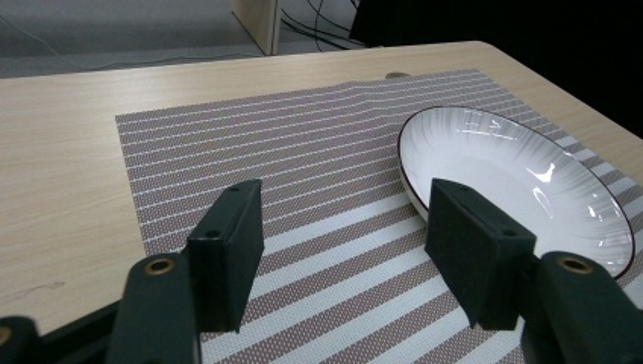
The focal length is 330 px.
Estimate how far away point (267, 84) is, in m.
0.341
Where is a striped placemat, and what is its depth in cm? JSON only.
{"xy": [354, 304], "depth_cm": 19.8}
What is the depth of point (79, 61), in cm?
137.4
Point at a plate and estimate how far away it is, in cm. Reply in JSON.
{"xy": [463, 146], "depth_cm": 31.4}
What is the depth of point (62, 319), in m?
0.163
